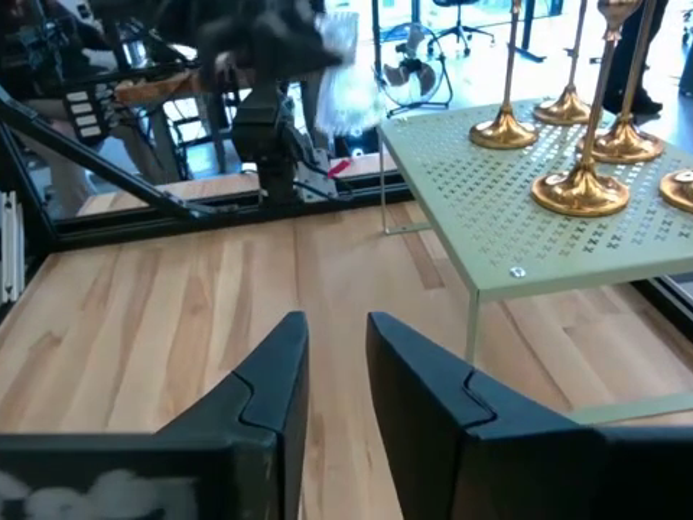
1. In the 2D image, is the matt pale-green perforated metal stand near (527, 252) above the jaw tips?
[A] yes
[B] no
[A] yes
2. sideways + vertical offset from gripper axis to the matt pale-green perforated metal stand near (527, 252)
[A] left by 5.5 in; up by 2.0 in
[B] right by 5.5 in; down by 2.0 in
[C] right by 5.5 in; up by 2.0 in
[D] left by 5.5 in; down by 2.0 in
[B] right by 5.5 in; down by 2.0 in
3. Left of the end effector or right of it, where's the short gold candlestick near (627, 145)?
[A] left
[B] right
[B] right
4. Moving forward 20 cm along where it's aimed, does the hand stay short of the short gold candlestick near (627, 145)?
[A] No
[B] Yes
[B] Yes
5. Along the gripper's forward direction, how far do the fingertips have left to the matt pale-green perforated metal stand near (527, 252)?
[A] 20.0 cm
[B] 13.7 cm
[A] 20.0 cm
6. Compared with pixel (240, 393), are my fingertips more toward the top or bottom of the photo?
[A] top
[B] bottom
[A] top
